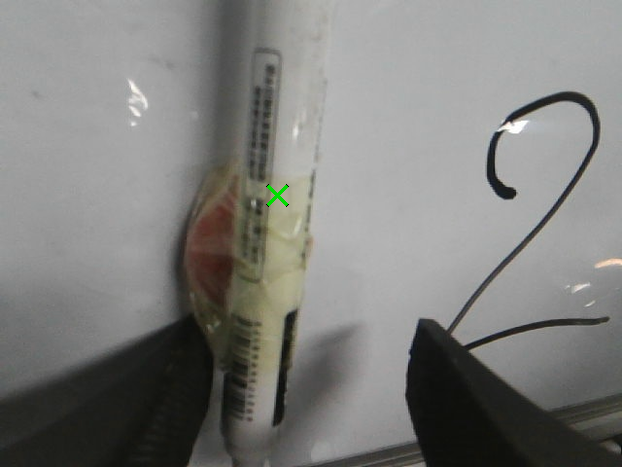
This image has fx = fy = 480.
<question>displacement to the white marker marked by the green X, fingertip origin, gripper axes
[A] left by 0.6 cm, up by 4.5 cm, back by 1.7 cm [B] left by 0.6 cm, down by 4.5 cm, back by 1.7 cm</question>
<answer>[A] left by 0.6 cm, up by 4.5 cm, back by 1.7 cm</answer>
